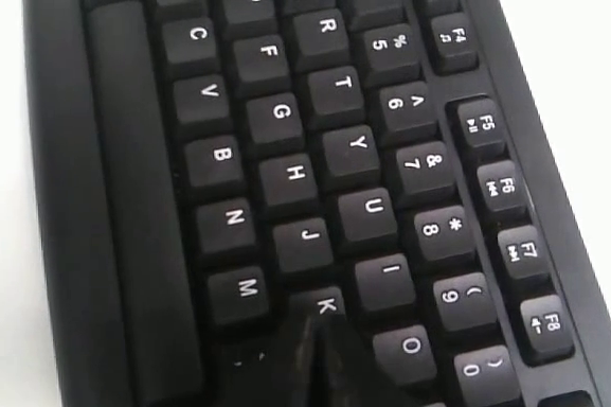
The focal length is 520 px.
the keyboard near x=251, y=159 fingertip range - 0.063 meters.
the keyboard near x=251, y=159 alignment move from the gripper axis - 0.018 meters left, 0.042 meters up.
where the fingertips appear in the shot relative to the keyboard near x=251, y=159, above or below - Below.
